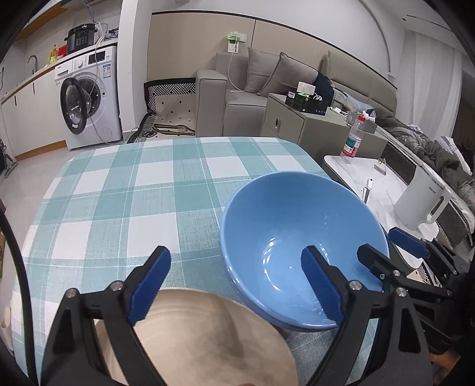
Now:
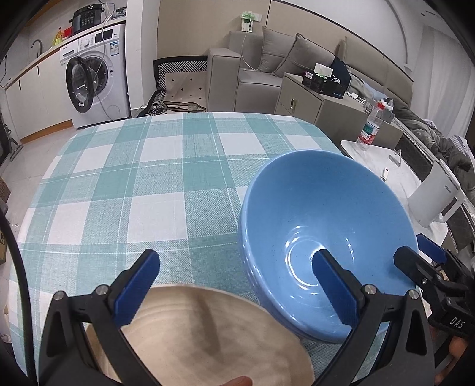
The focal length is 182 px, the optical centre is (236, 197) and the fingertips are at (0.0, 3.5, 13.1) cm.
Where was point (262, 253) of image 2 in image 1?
[242, 263]
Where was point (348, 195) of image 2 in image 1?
[320, 208]
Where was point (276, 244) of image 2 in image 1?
[255, 254]
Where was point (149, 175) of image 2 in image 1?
[144, 198]
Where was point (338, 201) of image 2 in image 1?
[312, 215]
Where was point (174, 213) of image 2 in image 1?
[167, 231]
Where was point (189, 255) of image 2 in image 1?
[182, 266]
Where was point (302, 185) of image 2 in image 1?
[277, 203]
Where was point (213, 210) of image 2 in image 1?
[202, 228]
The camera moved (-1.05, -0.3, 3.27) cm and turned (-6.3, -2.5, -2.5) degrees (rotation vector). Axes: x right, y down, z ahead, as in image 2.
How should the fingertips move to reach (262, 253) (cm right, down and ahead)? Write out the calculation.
In image 1: (242, 263)
Lens distortion: small
With the camera's turn undone = (242, 263) rotated by (6.3, 2.5, 2.5) degrees = (247, 242)
Parallax in x = 247 - 262 = -15 px
Pixels from centre = 247 - 236 = 11 px
Depth = (focal length × move right - pixels from centre × move ahead) / parallax = (182 × (-1.05) - 11 × 3.27) / (-15) = (-191.1 - 35.97) / (-15) = -227.07 / (-15) = 15.1 cm
Right of the camera ≈ 2.2 cm
Down from the camera ≈ 4.9 cm
Offset = (right, down, depth) - fingertips = (2.2, 4.9, 15.1) - (0.0, 3.5, 13.1) = (2.2, 1.4, 2.0) cm
Would closing now pinch that exact spot? no
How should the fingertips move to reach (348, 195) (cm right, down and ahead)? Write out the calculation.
In image 1: (320, 208)
Lens distortion: too large to triangulate
Depth ≈ 17.9 cm
Right of the camera ≈ 12.7 cm
Down from the camera ≈ -0.2 cm
Offset = (right, down, depth) - fingertips = (12.7, -0.2, 17.9) - (0.0, 3.5, 13.1) = (12.7, -3.7, 4.8) cm
Would closing now pinch that exact spot? no
